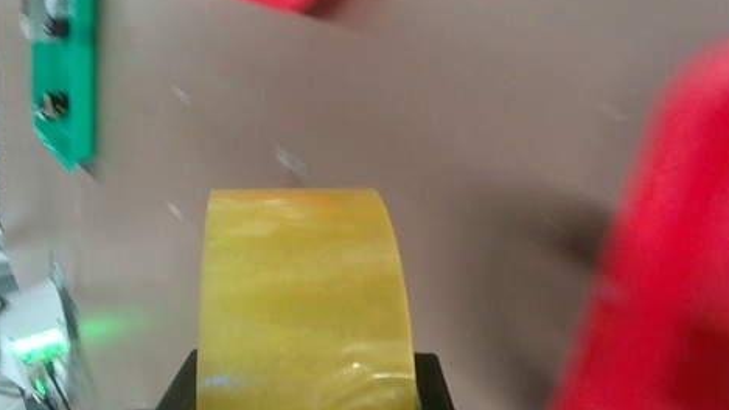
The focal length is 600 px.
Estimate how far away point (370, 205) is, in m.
0.162
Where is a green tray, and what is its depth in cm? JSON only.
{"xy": [69, 146], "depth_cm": 92.6}
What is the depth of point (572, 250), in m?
0.278
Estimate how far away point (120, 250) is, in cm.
81.3
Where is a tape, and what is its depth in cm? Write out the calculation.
Pixel: (308, 384)
Edges: (199, 362), (412, 362)
Span in the image = 412 - 199 = 213 px
True span: about 4.6 cm
Depth = focal length * true span / span in the image = 600 * 4.6 / 213 = 13.0 cm
